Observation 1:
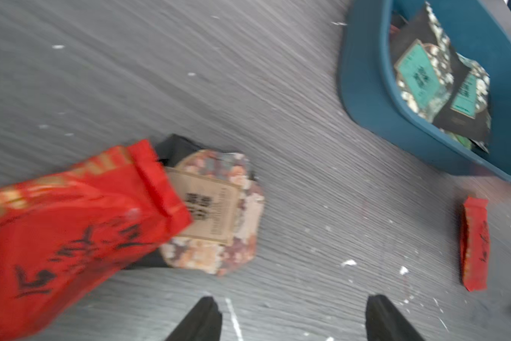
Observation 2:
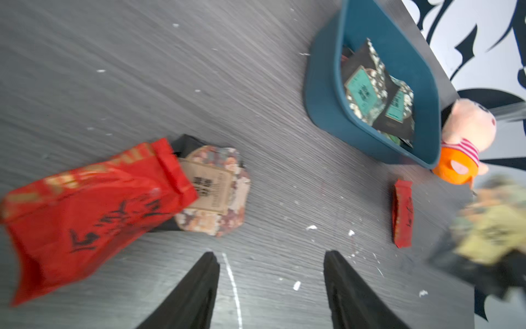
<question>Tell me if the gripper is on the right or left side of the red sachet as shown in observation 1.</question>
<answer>right</answer>
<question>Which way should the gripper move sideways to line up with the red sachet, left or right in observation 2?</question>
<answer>left</answer>
